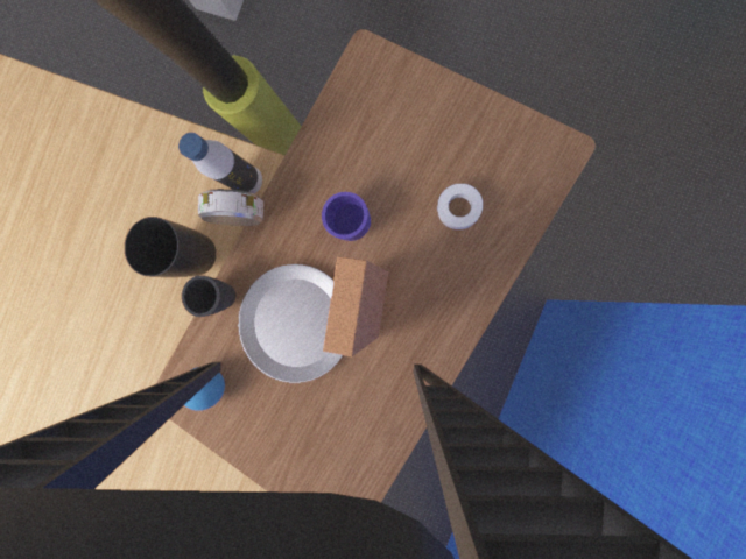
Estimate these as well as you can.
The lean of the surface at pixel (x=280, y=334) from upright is 90°.
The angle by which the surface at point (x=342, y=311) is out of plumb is 90°.
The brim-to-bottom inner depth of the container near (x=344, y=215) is 39 millimetres.
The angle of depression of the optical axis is 81°.
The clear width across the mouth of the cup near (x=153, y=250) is 75 millimetres.
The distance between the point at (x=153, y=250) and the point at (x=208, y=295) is 97 millimetres.
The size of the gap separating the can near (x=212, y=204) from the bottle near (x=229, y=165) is 12 millimetres.
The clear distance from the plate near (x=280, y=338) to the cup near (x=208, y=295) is 14 millimetres.
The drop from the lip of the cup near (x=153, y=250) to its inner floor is 95 millimetres.
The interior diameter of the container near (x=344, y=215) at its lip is 53 millimetres.
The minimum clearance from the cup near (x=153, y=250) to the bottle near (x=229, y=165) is 77 millimetres.
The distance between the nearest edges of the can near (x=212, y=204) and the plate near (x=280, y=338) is 68 millimetres.
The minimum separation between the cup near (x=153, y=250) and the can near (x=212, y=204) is 22 millimetres.
